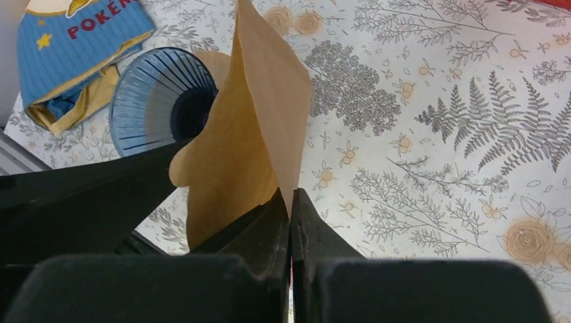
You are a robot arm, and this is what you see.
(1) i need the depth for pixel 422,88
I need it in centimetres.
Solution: 38.4 cm
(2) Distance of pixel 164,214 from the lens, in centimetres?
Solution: 49.5 cm
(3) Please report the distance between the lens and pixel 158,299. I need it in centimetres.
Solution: 3.2 cm
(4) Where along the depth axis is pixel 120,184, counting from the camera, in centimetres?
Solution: 14.2 cm
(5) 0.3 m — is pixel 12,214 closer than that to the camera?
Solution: yes
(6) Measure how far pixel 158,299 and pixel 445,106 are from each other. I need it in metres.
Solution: 0.395 m
